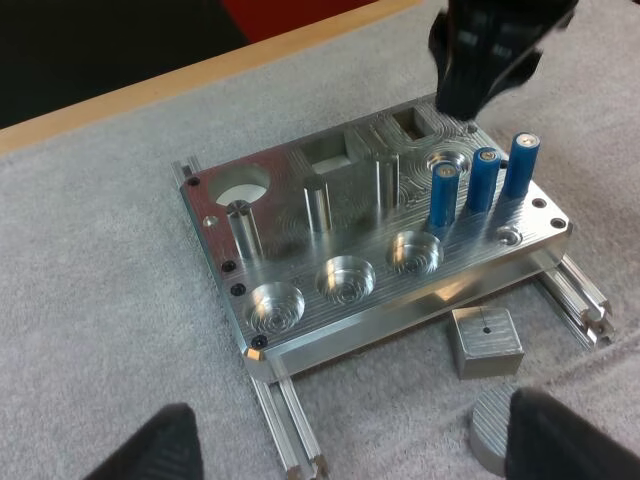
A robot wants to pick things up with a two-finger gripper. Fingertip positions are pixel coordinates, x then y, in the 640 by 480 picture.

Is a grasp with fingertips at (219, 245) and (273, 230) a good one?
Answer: Yes

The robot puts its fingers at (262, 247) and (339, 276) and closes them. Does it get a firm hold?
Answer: No

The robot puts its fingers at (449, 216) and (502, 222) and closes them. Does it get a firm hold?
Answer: No

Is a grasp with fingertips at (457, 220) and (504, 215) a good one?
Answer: No

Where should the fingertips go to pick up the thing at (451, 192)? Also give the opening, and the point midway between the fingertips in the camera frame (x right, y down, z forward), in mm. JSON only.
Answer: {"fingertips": [[418, 205], [468, 201]], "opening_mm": 35, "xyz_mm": [77, -33, 427]}

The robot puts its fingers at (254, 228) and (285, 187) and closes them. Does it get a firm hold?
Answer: No

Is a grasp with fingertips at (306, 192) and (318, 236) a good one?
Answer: Yes

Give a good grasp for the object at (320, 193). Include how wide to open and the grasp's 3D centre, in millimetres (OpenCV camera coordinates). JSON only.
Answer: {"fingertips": [[292, 216], [345, 208]], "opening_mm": 38, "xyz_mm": [-10, -28, 434]}

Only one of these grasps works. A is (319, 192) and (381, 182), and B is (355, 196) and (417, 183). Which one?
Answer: B

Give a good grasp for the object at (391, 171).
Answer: [[363, 187], [410, 191]]

